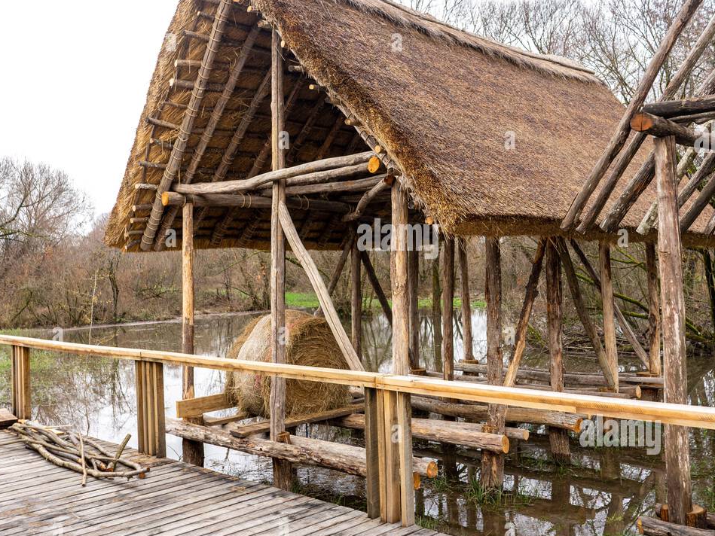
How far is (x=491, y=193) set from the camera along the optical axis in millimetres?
6414

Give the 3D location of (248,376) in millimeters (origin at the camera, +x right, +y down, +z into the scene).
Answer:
(-1274, 1268, 8342)

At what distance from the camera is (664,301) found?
4942 millimetres

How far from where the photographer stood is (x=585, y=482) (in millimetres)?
7790

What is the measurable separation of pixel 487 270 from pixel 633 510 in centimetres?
287

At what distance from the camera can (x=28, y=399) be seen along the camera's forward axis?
764cm

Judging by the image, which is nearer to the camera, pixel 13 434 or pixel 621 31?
pixel 13 434

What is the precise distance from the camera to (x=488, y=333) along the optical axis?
25.2 ft

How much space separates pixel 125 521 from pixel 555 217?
4.64 m

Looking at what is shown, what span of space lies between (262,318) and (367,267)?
3183 millimetres

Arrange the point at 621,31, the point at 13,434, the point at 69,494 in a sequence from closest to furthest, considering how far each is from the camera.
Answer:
1. the point at 69,494
2. the point at 13,434
3. the point at 621,31

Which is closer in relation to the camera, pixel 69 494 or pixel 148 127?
pixel 69 494

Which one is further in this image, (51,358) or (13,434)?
(51,358)

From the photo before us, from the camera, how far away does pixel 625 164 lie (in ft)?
18.1

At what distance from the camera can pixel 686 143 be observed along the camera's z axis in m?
5.12

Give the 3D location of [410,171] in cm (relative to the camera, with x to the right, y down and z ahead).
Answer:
(46, -83, 601)

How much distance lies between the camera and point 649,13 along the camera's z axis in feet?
56.4

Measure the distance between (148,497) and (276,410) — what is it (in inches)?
92.3

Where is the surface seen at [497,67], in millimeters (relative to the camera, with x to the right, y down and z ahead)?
(2031, -2906, 10128)

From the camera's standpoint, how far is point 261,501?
4.78 m

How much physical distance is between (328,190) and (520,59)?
508cm

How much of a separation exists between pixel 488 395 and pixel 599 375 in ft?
25.0

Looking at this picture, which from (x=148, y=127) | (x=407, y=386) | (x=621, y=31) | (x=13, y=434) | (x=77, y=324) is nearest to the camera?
(x=407, y=386)
